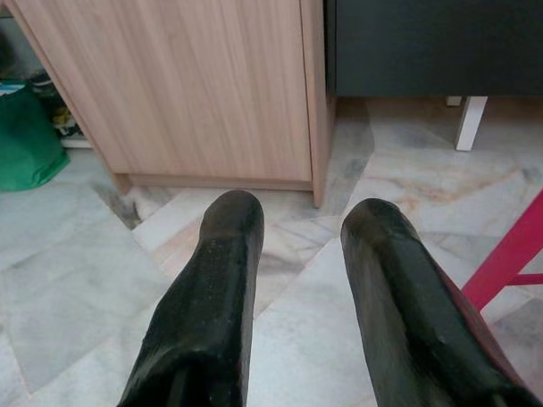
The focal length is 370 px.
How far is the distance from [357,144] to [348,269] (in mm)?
1013

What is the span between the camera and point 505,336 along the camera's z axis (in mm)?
631

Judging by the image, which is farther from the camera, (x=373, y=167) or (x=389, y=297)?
(x=373, y=167)

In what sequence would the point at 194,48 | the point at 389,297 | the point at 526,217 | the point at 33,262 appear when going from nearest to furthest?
the point at 389,297 → the point at 526,217 → the point at 194,48 → the point at 33,262

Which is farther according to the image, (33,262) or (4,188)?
(4,188)

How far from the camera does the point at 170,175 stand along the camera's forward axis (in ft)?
3.082

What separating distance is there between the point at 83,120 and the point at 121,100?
5.34 inches

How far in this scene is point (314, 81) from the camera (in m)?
0.673

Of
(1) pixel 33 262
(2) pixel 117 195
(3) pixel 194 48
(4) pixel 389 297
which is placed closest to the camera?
(4) pixel 389 297

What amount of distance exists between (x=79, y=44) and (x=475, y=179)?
95.7cm

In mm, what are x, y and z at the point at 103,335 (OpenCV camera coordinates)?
(-340, 267, 731)

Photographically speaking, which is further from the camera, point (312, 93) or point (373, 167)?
point (373, 167)

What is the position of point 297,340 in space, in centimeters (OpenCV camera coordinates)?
(5.0, 25.6, 66.9)

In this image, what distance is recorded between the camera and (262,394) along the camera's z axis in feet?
2.003

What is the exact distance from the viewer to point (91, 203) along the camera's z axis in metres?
1.025

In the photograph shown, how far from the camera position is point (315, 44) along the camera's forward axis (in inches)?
25.79

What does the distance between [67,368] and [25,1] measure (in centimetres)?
69.7

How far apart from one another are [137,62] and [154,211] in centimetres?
39.3

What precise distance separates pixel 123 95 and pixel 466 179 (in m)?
0.847

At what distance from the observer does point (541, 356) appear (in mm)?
601

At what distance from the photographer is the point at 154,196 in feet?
3.305

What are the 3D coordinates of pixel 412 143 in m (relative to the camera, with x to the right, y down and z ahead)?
(0.411, -0.175, 1.039)

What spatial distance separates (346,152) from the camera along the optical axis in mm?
1049
